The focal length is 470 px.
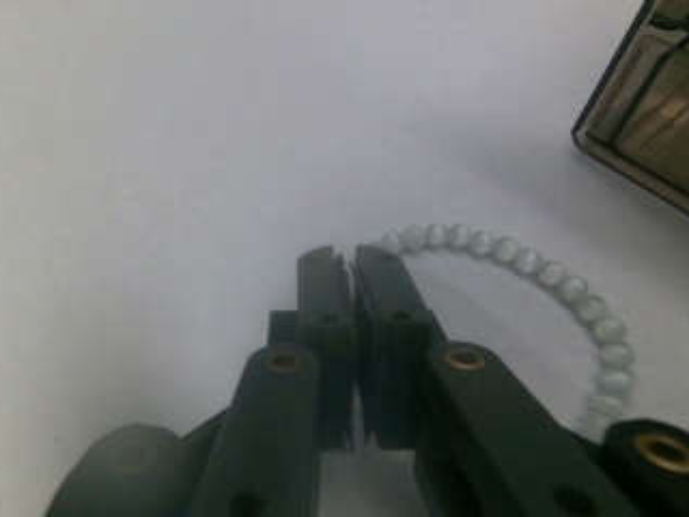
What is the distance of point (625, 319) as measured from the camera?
0.112 metres

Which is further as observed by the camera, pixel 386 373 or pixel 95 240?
pixel 95 240

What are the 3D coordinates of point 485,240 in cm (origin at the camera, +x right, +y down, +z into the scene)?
(3.6, -0.5, 12.3)

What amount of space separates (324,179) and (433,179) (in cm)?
3.1

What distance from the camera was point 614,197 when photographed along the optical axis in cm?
12.9

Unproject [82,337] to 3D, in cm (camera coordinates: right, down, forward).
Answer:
(-6.6, 2.0, 11.1)

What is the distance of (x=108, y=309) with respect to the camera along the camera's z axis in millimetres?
115

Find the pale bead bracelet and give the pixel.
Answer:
(539, 268)

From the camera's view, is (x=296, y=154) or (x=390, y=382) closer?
(x=390, y=382)

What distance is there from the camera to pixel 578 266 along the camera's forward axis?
119 millimetres

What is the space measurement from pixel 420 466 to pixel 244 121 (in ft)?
0.379

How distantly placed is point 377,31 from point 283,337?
13.2 centimetres

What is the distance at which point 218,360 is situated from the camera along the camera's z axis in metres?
0.108

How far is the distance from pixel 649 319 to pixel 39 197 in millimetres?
167

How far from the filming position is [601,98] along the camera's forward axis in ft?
0.404

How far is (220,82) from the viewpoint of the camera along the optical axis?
159 mm

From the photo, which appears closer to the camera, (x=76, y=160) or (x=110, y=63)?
(x=76, y=160)

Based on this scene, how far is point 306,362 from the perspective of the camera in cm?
6.7
